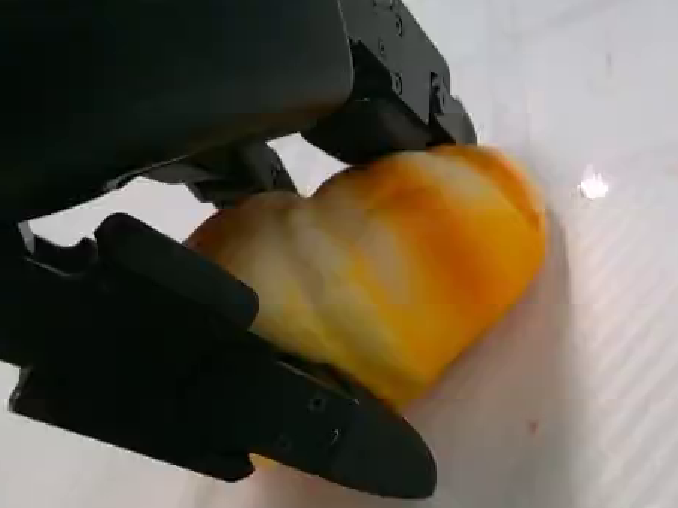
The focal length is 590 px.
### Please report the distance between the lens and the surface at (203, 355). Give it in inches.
The camera is 3.5 in from the surface at (203, 355).

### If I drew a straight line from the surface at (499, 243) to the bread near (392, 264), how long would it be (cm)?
Approximately 2.7 cm.

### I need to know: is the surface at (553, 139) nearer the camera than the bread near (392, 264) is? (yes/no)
no

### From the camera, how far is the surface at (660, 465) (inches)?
4.1 in.

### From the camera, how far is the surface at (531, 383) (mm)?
The depth is 131 mm.

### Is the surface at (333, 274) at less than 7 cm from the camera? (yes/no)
no

